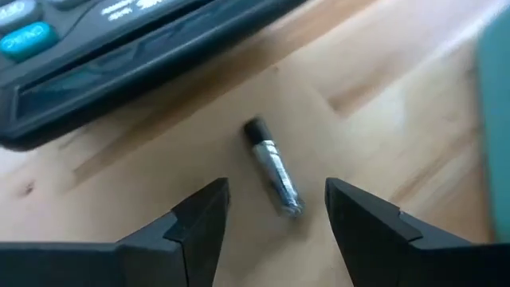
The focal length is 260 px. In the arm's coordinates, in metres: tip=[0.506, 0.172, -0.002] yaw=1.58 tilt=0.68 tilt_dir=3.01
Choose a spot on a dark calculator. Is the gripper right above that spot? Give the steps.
Dark calculator: pixel (119, 49)
Spot straight below the gripper: (280, 190)
Gap right in the image ~ -0.060 m
Gap up in the image ~ 0.042 m
Image right, in the arm's axes = (cos(yaw), sin(yaw)) = (cos(1.58), sin(1.58)) = (-0.009, 1.000)
Image up, in the arm's axes = (-sin(yaw), cos(yaw)) = (-1.000, -0.009)
Move = gap right * image right + gap up * image up = -0.060 * (-0.009, 1.000) + 0.042 * (-1.000, -0.009) = (-0.041, -0.060) m
New position = tip + move = (0.506, 0.172) + (-0.041, -0.060) = (0.465, 0.112) m
Length of the move = sqrt((-0.041)**2 + (-0.060)**2) = 0.073 m
Lined up (within 0.02 m)? 0.073 >= 0.02, so no
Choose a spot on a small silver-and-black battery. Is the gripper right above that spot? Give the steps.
Small silver-and-black battery: pixel (272, 167)
Spot straight below the gripper: (280, 190)
Gap right in the image ~ -0.004 m
Gap up in the image ~ 0.009 m
Image right, in the arm's axes = (cos(yaw), sin(yaw)) = (cos(1.58), sin(1.58)) = (-0.009, 1.000)
Image up, in the arm's axes = (-sin(yaw), cos(yaw)) = (-1.000, -0.009)
Move = gap right * image right + gap up * image up = -0.004 * (-0.009, 1.000) + 0.009 * (-1.000, -0.009) = (-0.009, -0.004) m
New position = tip + move = (0.506, 0.172) + (-0.009, -0.004) = (0.497, 0.168) m
Length of the move = sqrt((-0.009)**2 + (-0.004)**2) = 0.010 m
Lined up (within 0.02 m)? 0.010 < 0.02, so yes
